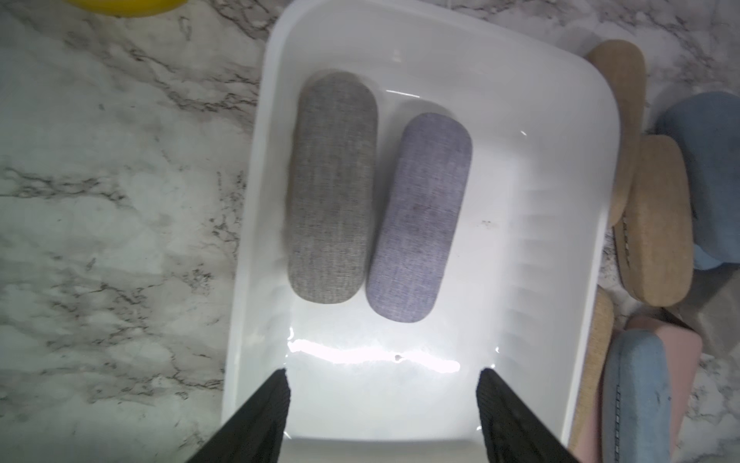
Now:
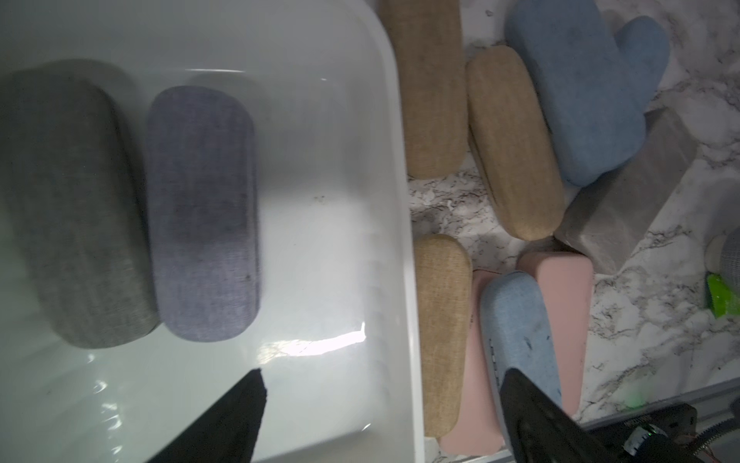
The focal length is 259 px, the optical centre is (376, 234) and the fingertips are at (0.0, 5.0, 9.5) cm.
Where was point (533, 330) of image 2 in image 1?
[662, 387]
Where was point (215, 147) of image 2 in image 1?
[453, 166]
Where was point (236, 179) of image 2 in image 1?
[460, 194]
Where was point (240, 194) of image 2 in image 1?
[458, 206]
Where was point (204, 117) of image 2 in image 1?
[450, 141]
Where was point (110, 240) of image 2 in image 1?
[360, 218]
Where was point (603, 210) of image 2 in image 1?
[722, 296]
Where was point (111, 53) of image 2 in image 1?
[376, 73]
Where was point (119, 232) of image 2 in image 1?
[366, 213]
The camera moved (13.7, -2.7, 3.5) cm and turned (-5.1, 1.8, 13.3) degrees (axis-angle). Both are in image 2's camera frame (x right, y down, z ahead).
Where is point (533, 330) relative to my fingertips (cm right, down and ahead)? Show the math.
In image 1: (662, 387)
Lens distortion: small
Without the rotation = (662, 387) rotated by (5.1, -1.8, -13.3) degrees = (658, 290)
Shift in x = 658 - 533 = 125 px
Pixels from centre = 658 - 376 = 282 px
Depth = (focal length * move right - pixels from centre * move ahead) / shift = (259 * 13.7 - 282 * 3.5) / 125 = (3548.3 - 987) / 125 = 2561.3 / 125 = 20.5 cm
Right of the camera ≈ 12.5 cm
Down from the camera ≈ 7.1 cm
Offset = (right, down, depth) - fingertips = (12.5, 7.1, 20.5) - (0.0, 5.0, 9.5) = (12.5, 2.1, 11.0) cm
If I closed now, would that point be between the fingertips? no
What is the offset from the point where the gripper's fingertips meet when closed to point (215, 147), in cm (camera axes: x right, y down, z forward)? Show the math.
In image 1: (453, 166)
Lens distortion: small
Without the rotation = (453, 166) rotated by (5.1, -1.8, -13.3) degrees = (426, 126)
Shift in x = 426 - 215 = 211 px
Pixels from centre = 426 - 376 = 50 px
Depth = (focal length * move right - pixels from centre * move ahead) / shift = (259 * 13.7 - 50 * 3.5) / 211 = (3548.3 - 175) / 211 = 3373.3 / 211 = 16.0 cm
Right of the camera ≈ -10.0 cm
Down from the camera ≈ -5.1 cm
Offset = (right, down, depth) - fingertips = (-10.0, -5.1, 16.0) - (0.0, 5.0, 9.5) = (-10.0, -10.1, 6.5) cm
If I closed now, would that point be between the fingertips? no
